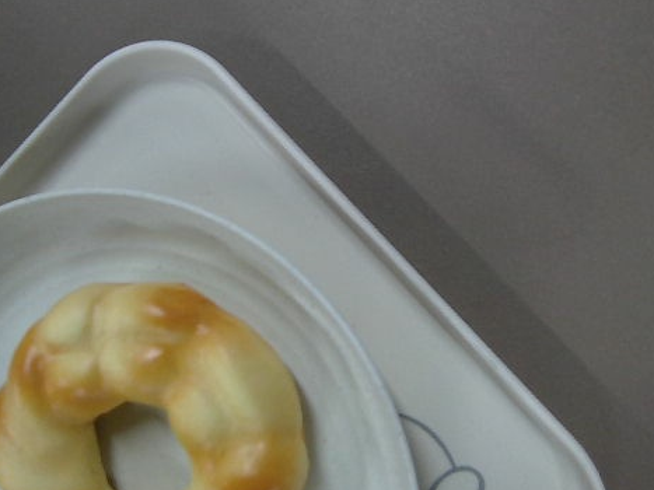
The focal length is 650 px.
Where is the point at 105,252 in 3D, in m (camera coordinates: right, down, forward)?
(-0.073, 0.003, 0.214)

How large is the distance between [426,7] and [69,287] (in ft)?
0.499

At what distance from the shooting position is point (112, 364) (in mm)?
184

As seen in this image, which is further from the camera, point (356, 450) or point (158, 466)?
point (158, 466)

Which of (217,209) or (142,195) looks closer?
(142,195)

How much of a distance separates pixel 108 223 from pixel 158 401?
2.41 inches

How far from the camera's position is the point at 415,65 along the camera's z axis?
212mm

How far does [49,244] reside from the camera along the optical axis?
21.6 centimetres

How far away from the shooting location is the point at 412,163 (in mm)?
211

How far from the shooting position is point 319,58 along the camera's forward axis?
0.219 meters

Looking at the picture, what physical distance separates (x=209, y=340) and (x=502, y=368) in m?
0.089

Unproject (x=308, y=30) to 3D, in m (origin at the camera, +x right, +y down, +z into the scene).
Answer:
(-0.006, -0.074, 0.221)

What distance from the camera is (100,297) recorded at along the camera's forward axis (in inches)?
7.61

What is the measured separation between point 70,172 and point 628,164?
7.51 inches

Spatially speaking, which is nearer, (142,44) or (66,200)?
(66,200)

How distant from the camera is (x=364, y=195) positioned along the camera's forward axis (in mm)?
215

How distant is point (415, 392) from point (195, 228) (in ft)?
0.285

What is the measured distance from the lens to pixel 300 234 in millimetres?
217

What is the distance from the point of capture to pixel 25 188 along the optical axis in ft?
0.792

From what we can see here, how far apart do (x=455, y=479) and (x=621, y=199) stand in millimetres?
101

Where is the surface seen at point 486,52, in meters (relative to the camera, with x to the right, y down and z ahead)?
(0.051, -0.062, 0.206)
